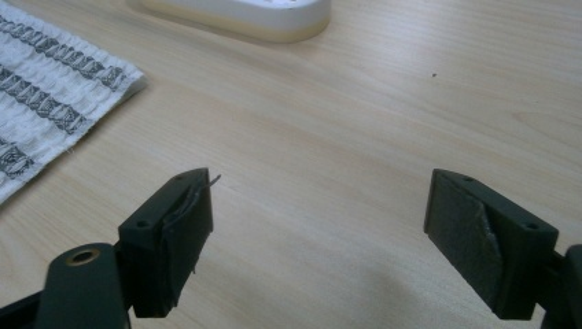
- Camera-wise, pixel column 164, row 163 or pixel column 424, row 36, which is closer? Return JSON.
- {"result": "pixel column 164, row 163"}
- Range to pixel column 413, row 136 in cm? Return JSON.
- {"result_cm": 16.2}
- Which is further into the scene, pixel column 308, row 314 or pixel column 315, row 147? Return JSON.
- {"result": "pixel column 315, row 147"}
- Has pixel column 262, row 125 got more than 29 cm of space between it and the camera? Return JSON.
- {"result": false}
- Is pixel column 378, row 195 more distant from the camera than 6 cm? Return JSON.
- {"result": true}
